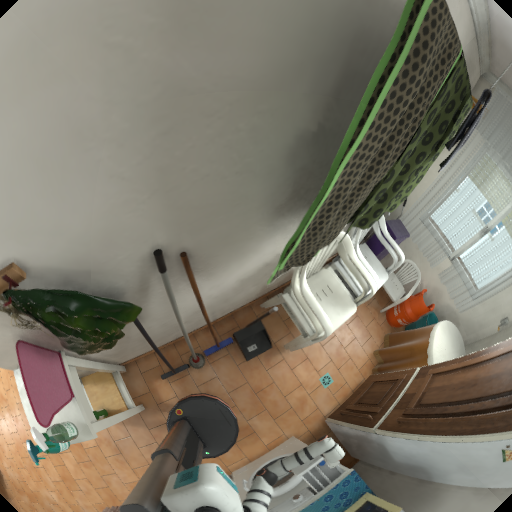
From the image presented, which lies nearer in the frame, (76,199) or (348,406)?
(76,199)

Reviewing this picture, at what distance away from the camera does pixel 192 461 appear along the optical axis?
24.23 inches

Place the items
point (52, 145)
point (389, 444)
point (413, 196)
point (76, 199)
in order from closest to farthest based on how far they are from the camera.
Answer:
point (52, 145) < point (76, 199) < point (389, 444) < point (413, 196)

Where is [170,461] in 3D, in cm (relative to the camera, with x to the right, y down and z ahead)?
(-31.5, 75.8, 46.3)

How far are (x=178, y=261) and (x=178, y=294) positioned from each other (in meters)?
0.27

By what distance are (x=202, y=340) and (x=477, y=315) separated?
9.103ft

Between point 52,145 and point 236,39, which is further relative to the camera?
point 236,39

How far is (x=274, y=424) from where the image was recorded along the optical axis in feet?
4.33

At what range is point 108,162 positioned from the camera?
10.59 inches

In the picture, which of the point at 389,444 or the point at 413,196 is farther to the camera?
the point at 413,196

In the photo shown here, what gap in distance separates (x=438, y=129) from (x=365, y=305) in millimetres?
2002

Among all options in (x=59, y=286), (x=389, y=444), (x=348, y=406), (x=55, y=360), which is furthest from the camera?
(x=348, y=406)

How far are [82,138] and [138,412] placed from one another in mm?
1639

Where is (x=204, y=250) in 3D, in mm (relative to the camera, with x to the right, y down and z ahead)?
(-172, -18, 689)

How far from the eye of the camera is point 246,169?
0.48 m

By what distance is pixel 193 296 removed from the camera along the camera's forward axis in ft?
3.17

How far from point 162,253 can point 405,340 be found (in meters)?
2.15

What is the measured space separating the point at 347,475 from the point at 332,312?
1.08 m

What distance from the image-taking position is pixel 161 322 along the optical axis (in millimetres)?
1017

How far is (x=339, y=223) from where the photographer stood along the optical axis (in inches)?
24.45

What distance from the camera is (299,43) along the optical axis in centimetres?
24.0

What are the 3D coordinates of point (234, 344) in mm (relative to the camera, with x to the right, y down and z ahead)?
(-178, 732, 1632)

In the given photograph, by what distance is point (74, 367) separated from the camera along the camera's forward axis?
0.67 metres
